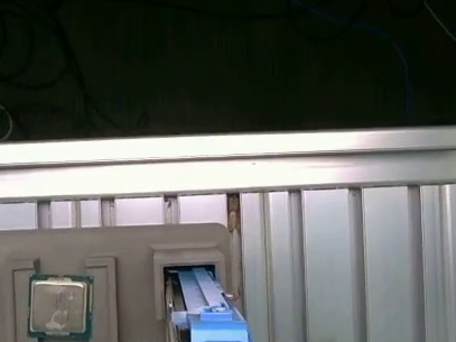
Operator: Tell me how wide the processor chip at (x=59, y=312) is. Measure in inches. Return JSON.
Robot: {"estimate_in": 1.3}
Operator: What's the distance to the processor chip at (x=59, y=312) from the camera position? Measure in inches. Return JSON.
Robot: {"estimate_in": 10.0}
